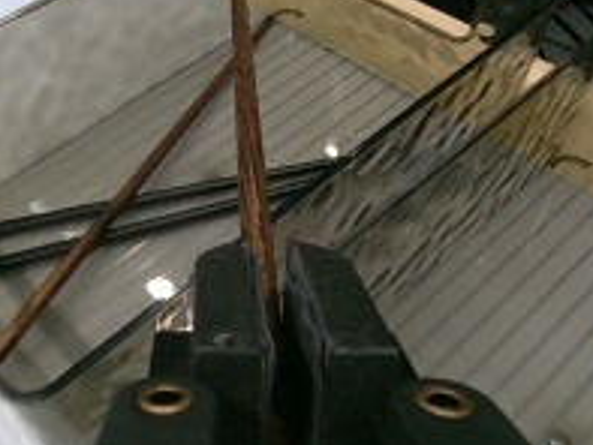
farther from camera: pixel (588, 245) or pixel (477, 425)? pixel (588, 245)
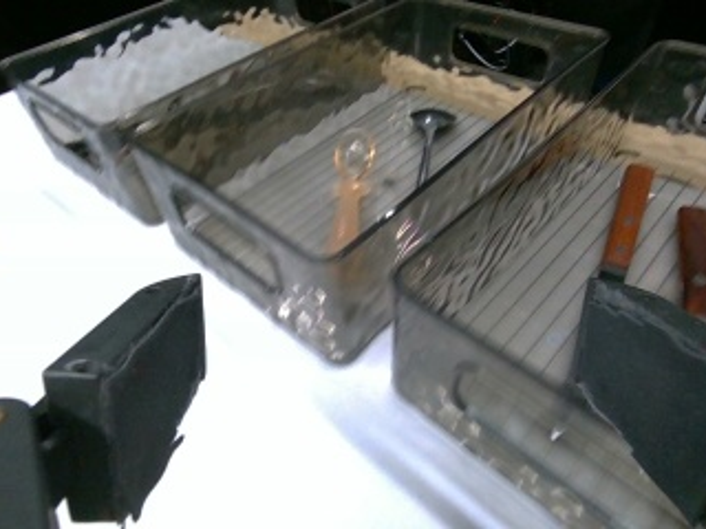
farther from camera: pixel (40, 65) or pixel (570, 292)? pixel (40, 65)
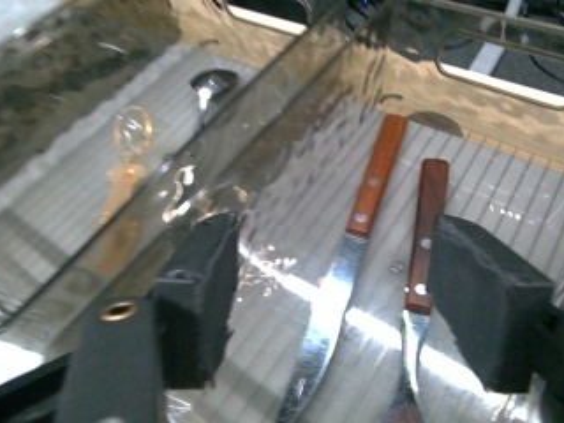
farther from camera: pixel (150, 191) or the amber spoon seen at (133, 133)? the amber spoon seen at (133, 133)
